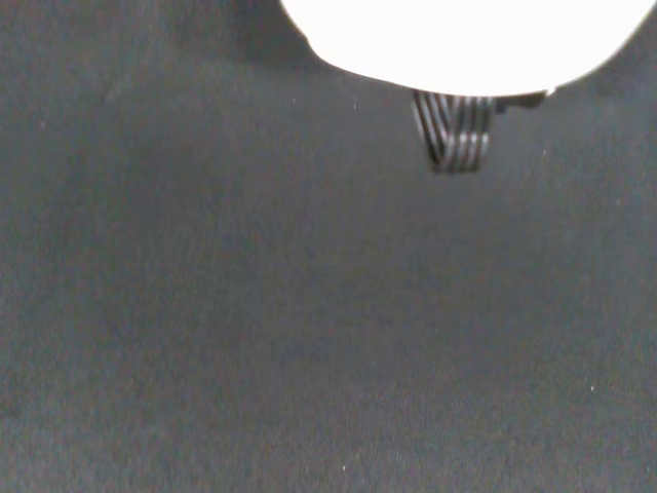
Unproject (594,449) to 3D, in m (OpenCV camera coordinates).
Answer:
(0.099, 0.076, 0.239)

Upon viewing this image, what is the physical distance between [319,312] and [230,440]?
0.195 feet

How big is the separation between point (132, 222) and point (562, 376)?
0.594 feet

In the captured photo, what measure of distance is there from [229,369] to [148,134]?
0.10 meters

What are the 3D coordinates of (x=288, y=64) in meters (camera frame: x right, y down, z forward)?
(-0.018, -0.078, 0.268)

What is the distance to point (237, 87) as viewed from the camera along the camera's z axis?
26.7cm

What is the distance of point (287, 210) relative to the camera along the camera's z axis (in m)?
0.26

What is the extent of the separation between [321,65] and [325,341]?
0.383 feet

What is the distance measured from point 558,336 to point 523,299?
0.064 ft

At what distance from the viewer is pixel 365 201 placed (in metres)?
0.26

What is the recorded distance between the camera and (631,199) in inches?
10.06

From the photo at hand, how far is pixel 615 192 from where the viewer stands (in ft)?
0.84

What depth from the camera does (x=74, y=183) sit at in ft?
0.86

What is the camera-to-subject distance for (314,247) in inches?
10.03

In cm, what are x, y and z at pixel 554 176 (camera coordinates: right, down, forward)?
(9.1, -2.9, 25.8)

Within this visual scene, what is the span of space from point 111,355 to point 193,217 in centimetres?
6.3

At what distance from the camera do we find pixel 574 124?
26.1cm

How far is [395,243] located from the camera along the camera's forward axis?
25.5 cm
